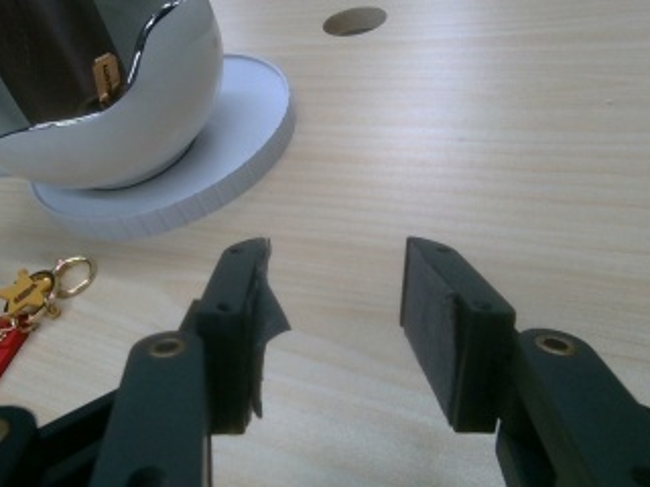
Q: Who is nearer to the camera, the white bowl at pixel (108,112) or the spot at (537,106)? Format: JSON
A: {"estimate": "white bowl at pixel (108,112)"}
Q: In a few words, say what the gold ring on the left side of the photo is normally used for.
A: Holding keys or charms
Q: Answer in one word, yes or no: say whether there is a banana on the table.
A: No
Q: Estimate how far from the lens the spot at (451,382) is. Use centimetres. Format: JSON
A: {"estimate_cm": 7.9}
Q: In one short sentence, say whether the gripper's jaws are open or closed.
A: The gripper's jaws are open.
